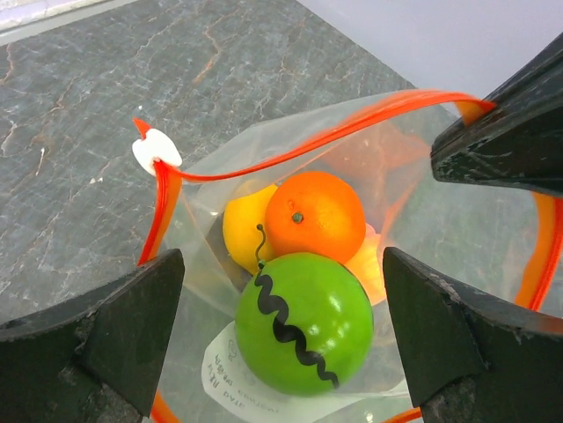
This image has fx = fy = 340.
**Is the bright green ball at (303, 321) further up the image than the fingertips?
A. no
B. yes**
A. no

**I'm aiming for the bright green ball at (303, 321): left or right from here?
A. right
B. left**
A. right

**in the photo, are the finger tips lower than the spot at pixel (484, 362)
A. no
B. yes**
A. no

